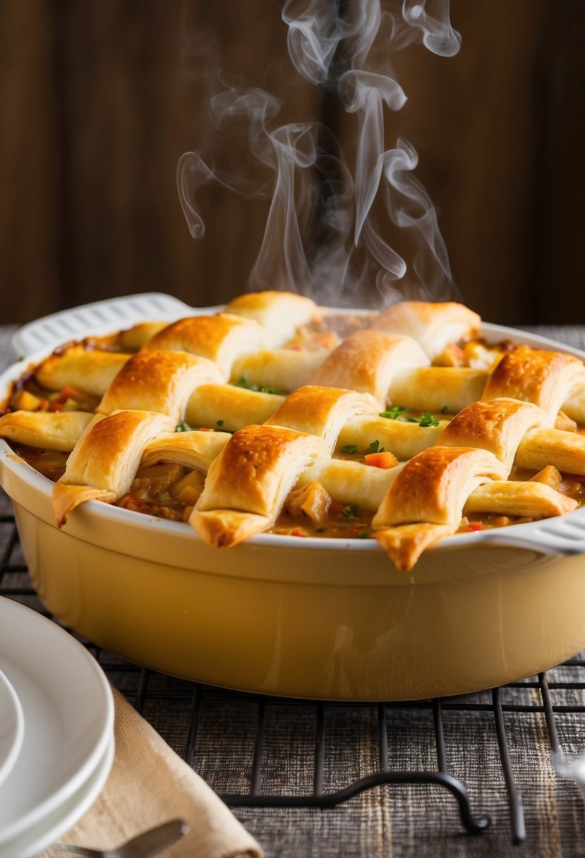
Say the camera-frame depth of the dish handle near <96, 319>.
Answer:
It's roughly 33 inches from the lens.
